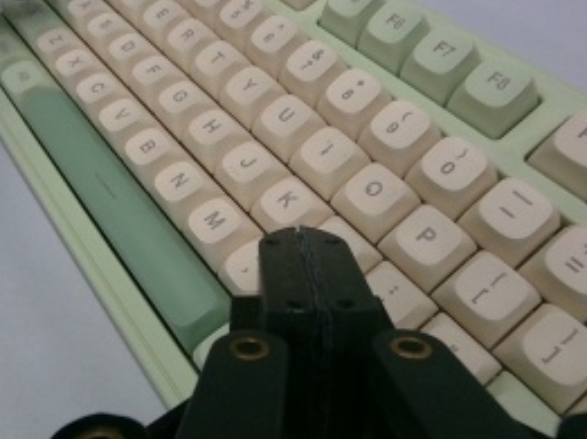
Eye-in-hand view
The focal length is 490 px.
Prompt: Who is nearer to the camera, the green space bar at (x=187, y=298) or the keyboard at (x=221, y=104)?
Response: green space bar

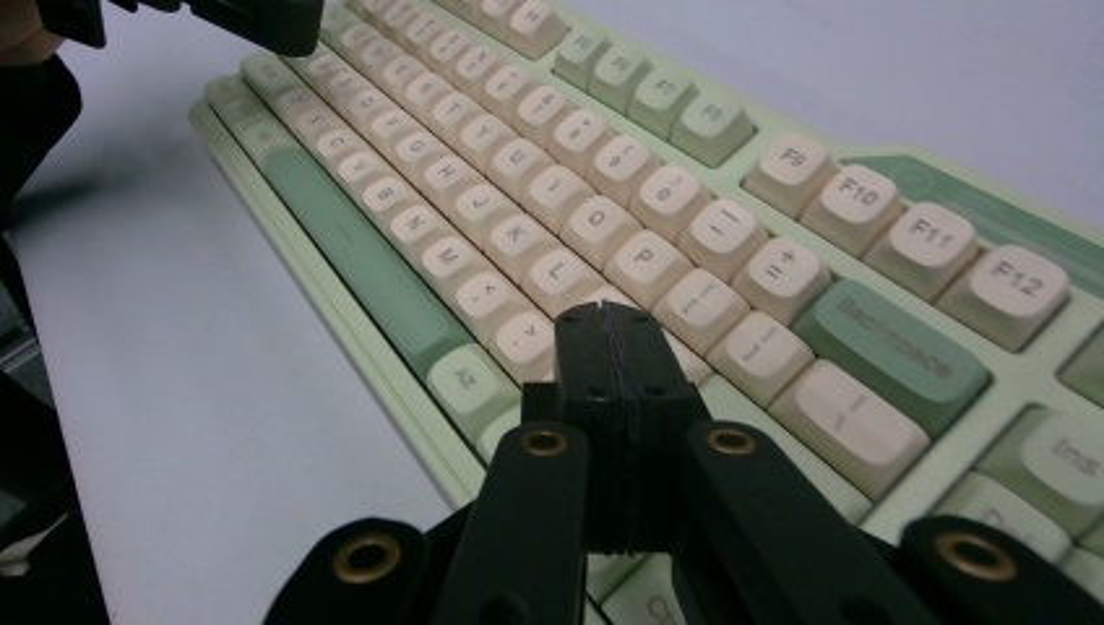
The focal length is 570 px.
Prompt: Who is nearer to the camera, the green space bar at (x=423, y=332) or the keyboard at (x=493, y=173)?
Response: green space bar

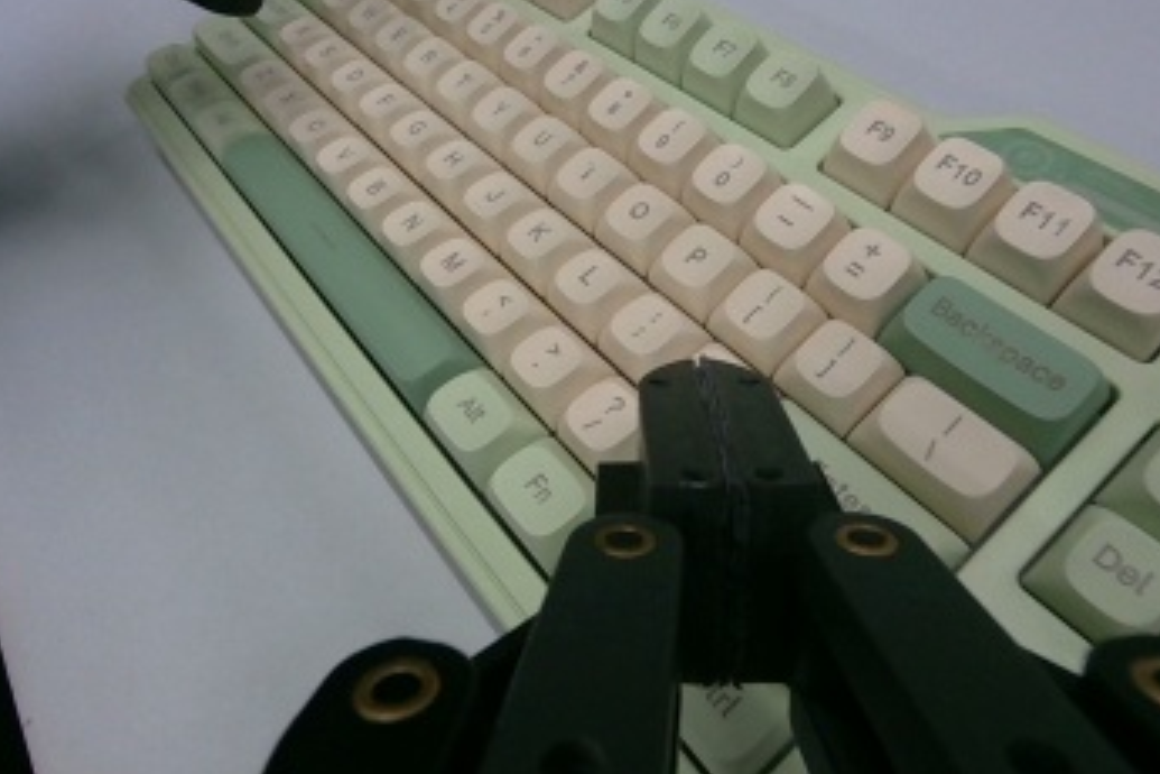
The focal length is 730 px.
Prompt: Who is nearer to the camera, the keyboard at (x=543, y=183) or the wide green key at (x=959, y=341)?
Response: wide green key

